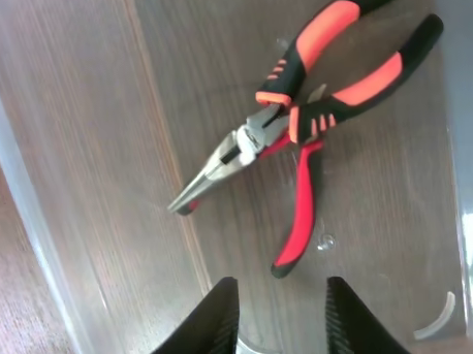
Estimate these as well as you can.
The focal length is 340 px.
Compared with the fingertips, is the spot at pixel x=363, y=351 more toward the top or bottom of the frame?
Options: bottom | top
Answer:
bottom
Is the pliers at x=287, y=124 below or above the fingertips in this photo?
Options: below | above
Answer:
above
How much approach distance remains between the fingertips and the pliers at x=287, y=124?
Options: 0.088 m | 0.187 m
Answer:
0.088 m
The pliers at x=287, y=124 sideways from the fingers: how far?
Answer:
right: 0.005 m
